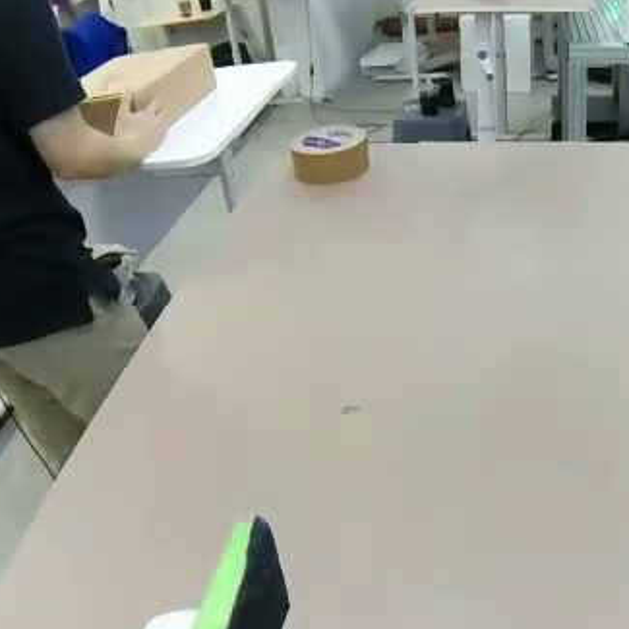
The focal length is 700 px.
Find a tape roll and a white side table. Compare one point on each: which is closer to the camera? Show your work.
Tape roll: at (329, 153), depth: about 95.3 cm
White side table: at (219, 122), depth: about 129.2 cm
Comparison: 95.3 < 129.2
Answer: tape roll
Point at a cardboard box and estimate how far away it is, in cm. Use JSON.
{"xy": [153, 82], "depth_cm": 123.3}
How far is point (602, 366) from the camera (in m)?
0.614
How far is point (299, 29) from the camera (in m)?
3.638
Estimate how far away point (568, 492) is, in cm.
50.1
